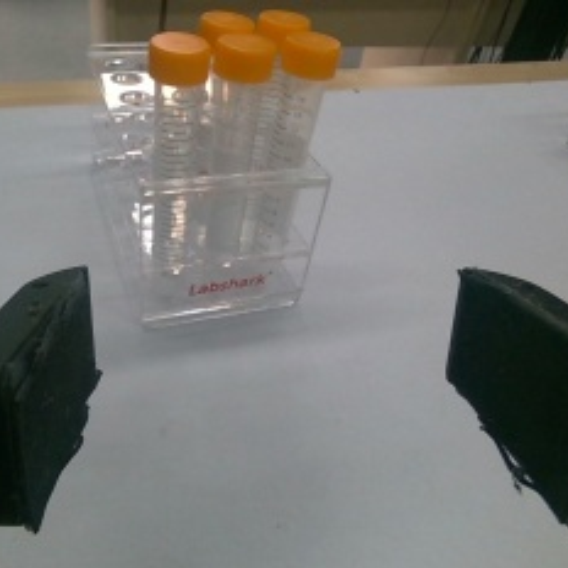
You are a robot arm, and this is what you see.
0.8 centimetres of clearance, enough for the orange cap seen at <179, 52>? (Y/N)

N

